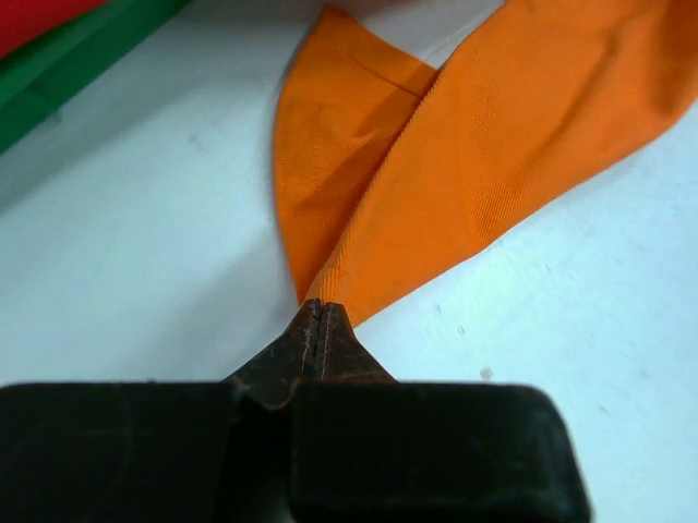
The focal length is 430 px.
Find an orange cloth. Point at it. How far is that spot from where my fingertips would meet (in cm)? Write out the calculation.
Where the fingertips would meet: pixel (325, 313), depth ≈ 14.9 cm
Orange cloth: pixel (408, 163), depth ≈ 21.9 cm
Forward = object depth − fingertip depth = 21.9 − 14.9 = 7.0 cm
Right of the fingertips ≈ 4.0 cm
Down from the fingertips ≈ -6.9 cm
Total distance = √(forward² + right² + down²) = √(7.0² + 4.0² + (-6.9)²) = 10.6 cm
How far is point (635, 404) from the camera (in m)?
0.26
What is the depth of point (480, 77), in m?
0.23
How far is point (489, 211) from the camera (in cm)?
23.1
